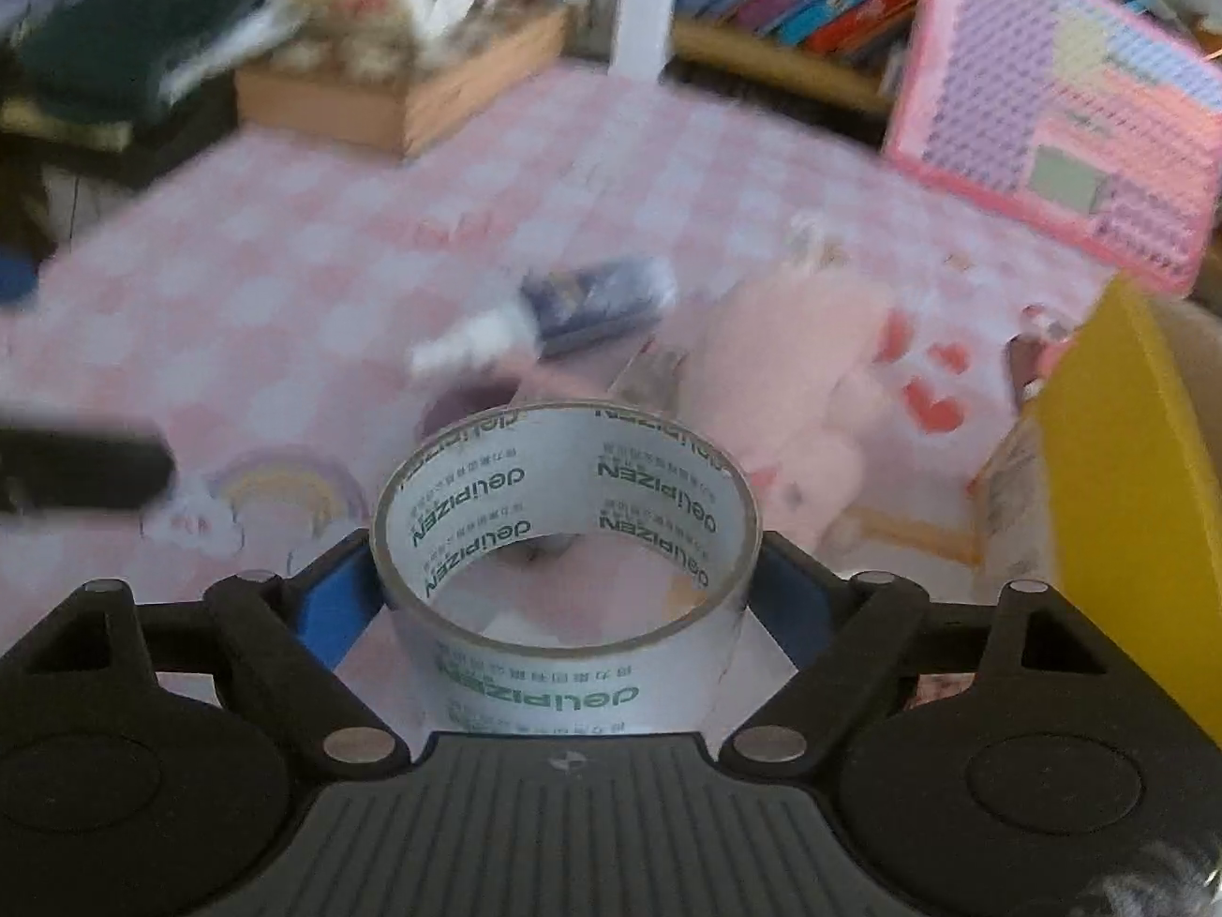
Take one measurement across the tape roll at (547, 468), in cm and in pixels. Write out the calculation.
Actual span ≈ 6.3 cm
Edges: (377, 568), (753, 568)
Apparent span = 753 - 377 = 376 px
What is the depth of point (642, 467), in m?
0.16
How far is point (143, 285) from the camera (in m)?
0.31
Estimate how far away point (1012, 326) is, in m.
0.35
